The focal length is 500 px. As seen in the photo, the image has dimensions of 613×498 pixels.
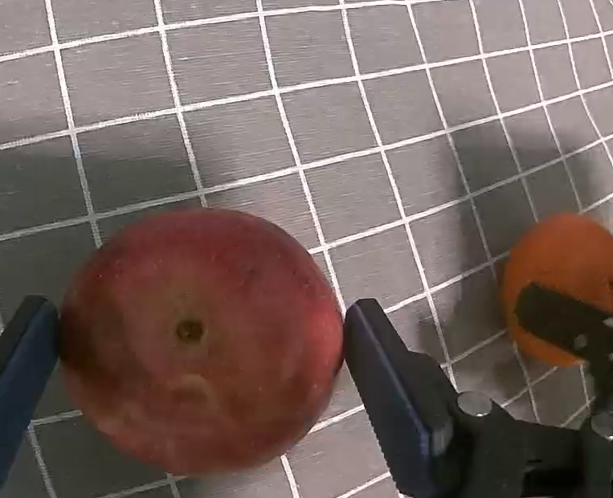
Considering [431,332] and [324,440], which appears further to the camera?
[431,332]

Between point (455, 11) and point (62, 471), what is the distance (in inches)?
10.47

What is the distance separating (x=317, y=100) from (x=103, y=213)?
0.321 ft

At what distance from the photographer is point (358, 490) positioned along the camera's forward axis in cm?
18.0

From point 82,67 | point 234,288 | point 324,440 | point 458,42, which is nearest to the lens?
point 234,288

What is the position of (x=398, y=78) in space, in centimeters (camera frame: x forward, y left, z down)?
(21.5, -4.5, -7.6)

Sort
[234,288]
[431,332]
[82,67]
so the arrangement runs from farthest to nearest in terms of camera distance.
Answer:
1. [431,332]
2. [82,67]
3. [234,288]

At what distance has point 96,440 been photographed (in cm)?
14.8

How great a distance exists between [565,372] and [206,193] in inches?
7.89

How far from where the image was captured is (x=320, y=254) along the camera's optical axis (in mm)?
193

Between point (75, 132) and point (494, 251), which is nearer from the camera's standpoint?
point (75, 132)

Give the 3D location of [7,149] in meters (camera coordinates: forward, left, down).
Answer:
(0.147, 0.104, -0.033)

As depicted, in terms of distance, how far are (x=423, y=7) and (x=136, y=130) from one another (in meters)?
0.15

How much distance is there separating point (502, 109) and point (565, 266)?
97mm

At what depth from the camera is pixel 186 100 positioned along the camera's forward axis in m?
0.17

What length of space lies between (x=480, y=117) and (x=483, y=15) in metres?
0.06

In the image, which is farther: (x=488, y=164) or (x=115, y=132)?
(x=488, y=164)

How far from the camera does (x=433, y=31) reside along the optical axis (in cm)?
22.1

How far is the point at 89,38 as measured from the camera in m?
0.15

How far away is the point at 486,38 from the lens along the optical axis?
235mm

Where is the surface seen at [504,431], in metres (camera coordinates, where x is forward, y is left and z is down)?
(0.077, -0.036, 0.032)

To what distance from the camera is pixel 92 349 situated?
0.300 feet

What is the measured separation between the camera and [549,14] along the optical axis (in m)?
0.25
